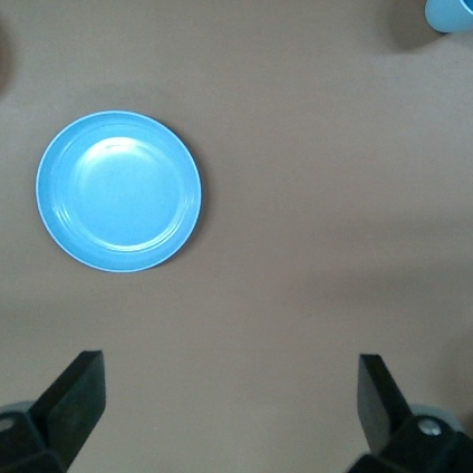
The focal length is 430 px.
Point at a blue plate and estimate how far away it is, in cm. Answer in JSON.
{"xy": [118, 185], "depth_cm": 53.9}
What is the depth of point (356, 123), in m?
0.548
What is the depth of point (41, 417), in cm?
11.2
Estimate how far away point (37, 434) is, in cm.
10.7
